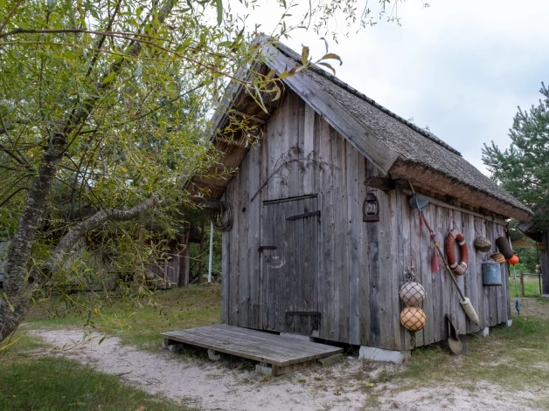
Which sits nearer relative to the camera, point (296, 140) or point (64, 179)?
point (64, 179)

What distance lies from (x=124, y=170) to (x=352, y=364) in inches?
139

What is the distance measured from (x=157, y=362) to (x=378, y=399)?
2877 mm

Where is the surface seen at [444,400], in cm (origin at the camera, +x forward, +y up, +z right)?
(399, -180, 157)

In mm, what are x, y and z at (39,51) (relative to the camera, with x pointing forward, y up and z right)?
(2250, 805, -1228)

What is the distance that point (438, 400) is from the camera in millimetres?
4016

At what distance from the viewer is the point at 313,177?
6079 millimetres

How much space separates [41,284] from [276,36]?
222cm

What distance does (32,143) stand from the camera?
275 centimetres

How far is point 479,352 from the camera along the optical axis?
600 centimetres

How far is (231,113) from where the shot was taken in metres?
6.37

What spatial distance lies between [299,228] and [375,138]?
6.34 ft

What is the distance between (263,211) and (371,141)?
7.92 feet

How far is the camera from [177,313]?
10.0 meters

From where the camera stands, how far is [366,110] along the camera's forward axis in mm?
6527

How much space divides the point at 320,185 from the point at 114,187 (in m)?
3.17

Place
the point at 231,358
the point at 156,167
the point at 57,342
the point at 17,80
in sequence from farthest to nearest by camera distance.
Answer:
the point at 57,342 > the point at 231,358 > the point at 156,167 > the point at 17,80

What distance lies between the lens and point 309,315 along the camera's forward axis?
19.2 feet

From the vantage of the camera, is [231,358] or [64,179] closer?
[64,179]

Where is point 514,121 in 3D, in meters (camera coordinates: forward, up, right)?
(14.78, 2.86, 8.17)

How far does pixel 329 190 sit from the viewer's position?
19.2 feet

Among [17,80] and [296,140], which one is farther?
[296,140]

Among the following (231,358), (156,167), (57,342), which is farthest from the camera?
(57,342)
